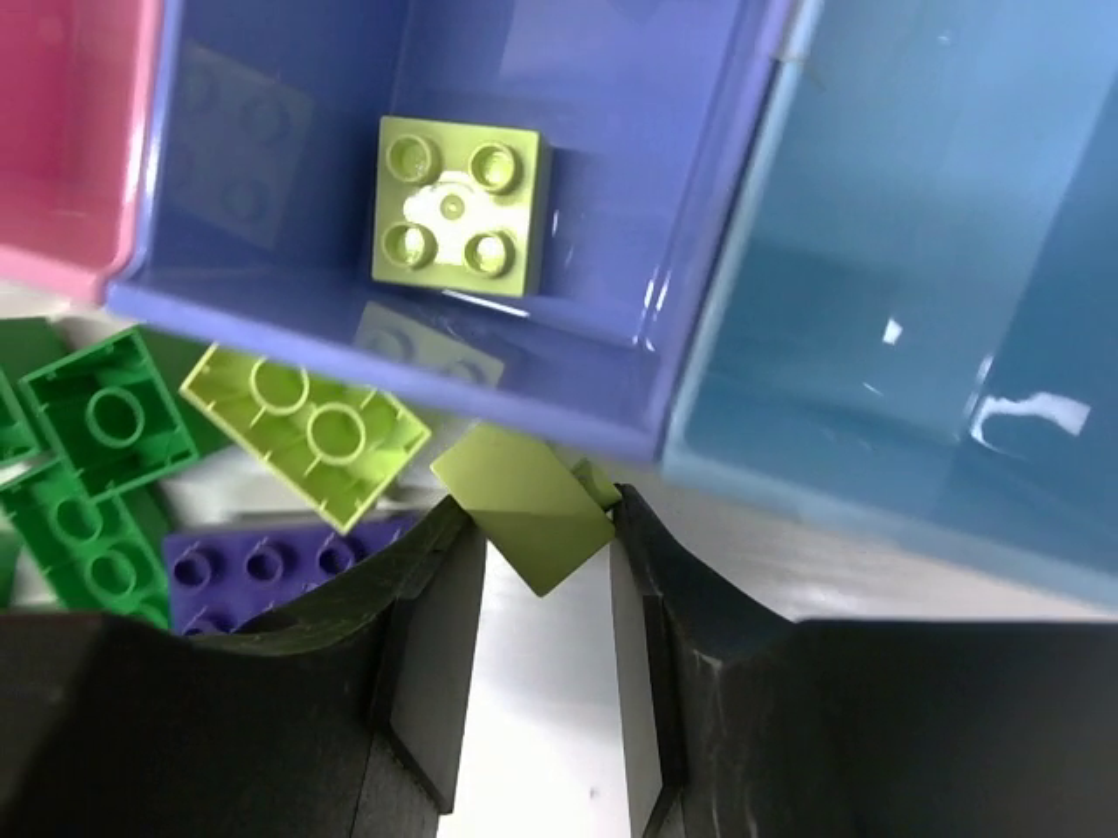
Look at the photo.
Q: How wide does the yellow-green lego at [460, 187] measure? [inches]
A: 1.3
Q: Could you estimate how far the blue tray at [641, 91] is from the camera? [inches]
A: 5.7
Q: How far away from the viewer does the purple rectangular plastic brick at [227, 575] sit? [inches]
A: 6.2
